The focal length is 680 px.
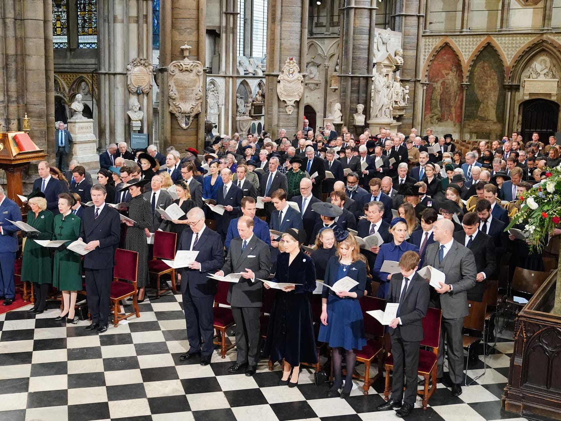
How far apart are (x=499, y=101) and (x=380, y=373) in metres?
23.4

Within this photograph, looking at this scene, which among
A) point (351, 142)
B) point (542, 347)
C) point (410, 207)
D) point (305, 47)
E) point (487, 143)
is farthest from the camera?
point (487, 143)

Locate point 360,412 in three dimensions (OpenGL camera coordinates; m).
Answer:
(0.77, -1.93, -6.58)

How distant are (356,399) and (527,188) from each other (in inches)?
189

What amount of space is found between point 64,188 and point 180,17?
5.39 metres

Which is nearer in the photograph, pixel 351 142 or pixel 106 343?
pixel 106 343

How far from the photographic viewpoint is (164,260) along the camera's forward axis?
870cm

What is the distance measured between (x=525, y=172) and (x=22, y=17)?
10424 mm

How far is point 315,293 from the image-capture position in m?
7.25

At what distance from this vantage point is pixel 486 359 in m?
8.00

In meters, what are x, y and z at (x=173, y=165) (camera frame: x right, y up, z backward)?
(-1.86, 0.78, -11.71)

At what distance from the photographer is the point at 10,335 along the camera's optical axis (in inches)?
319

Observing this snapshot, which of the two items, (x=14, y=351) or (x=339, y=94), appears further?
(x=339, y=94)

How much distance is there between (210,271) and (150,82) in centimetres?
1767

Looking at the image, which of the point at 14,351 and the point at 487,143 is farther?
the point at 487,143

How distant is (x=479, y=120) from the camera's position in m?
29.0

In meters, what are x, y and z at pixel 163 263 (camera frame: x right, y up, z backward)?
(-1.69, -0.77, -9.75)

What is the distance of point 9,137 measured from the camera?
1049cm

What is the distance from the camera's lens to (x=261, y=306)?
7.13 meters

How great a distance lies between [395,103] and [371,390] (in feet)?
63.5

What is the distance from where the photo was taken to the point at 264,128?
2101cm

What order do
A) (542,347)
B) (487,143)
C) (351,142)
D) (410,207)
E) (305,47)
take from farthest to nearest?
(487,143)
(305,47)
(351,142)
(410,207)
(542,347)

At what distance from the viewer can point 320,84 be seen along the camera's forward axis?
3525cm
